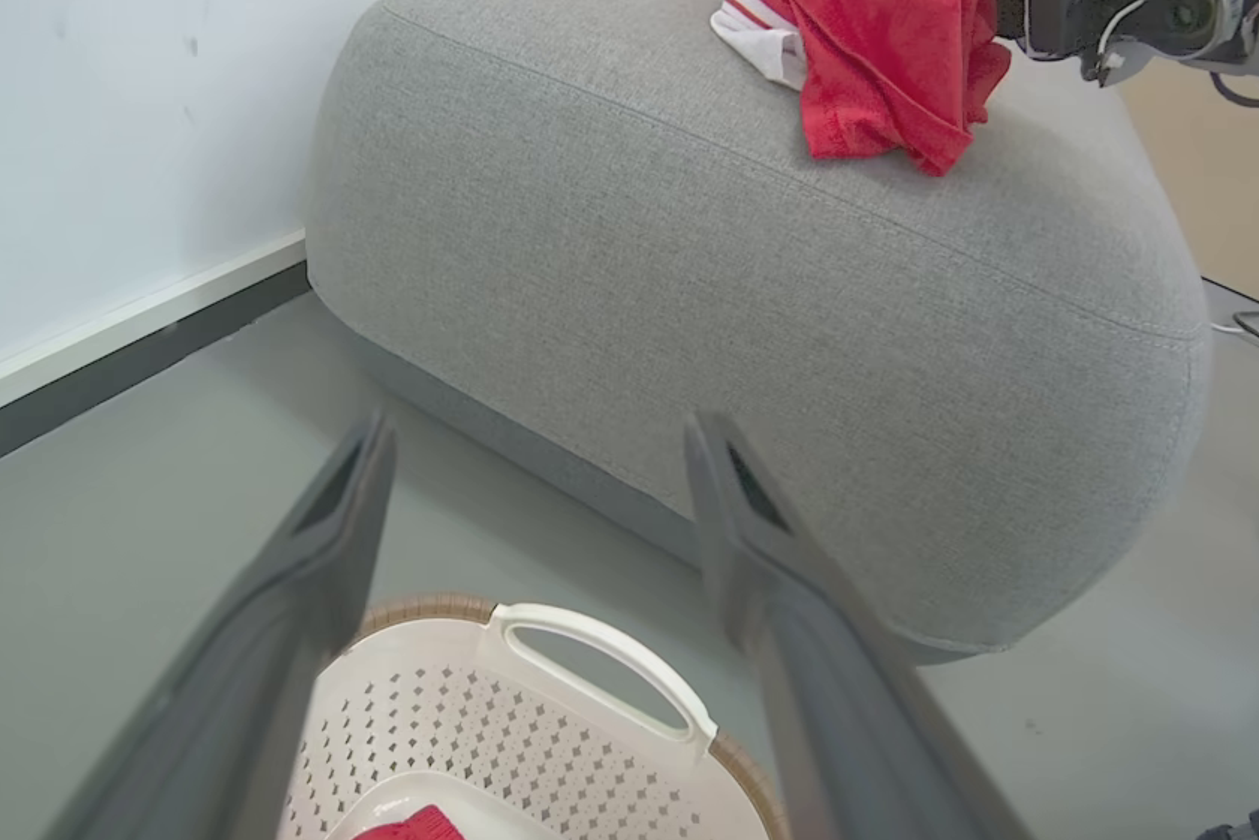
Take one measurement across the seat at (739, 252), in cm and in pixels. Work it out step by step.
True size ≈ 51.6 cm
Edges: (331, 73), (1189, 451)
Size in the image = √((1189 − 331)² + (451 − 73)²) = 938 px
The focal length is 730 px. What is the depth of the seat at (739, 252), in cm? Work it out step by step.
Depth = focal length × true size ÷ size in the image = 730 × 51.6 ÷ 938 = 40.2 cm
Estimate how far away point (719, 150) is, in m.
0.38
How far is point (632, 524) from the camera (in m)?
0.50
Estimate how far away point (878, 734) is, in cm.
7.4
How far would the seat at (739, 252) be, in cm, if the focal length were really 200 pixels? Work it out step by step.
Depth = focal length × true size ÷ size in the image = 200 × 51.6 ÷ 938 = 11.0 cm
